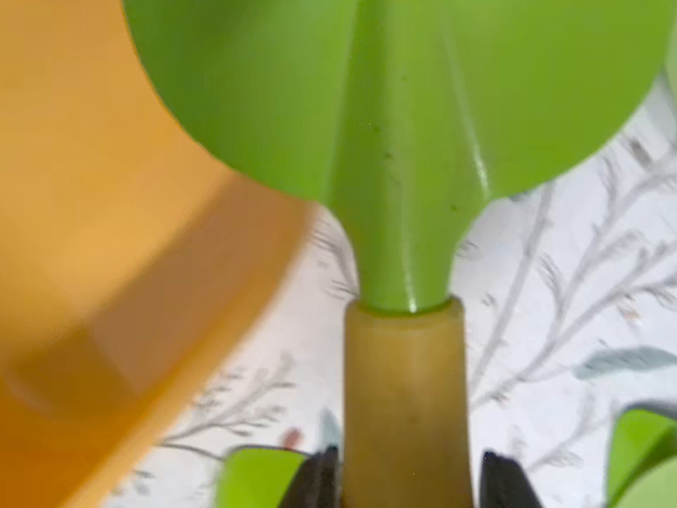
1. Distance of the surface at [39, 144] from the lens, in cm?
21.6 cm
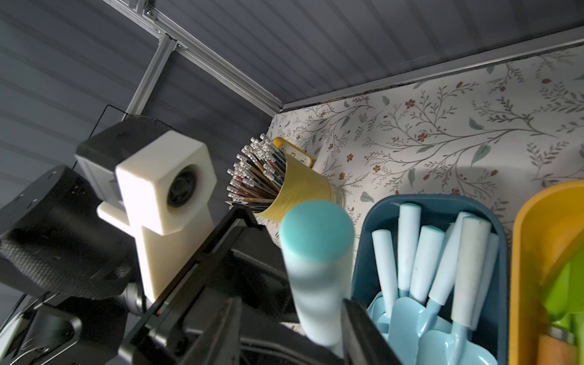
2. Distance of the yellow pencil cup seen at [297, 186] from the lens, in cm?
41.8 cm
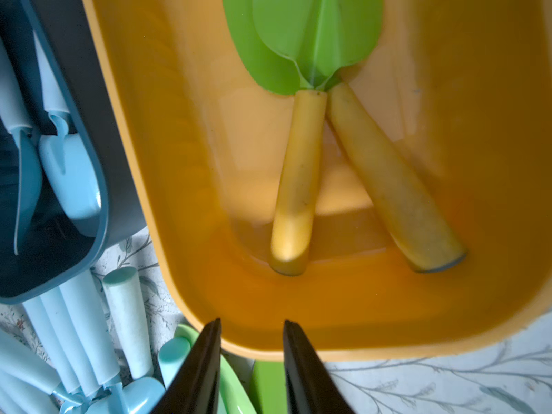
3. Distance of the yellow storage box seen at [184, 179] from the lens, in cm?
13.9 cm
